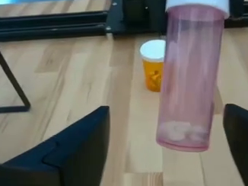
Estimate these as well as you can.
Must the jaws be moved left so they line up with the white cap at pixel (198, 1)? nope
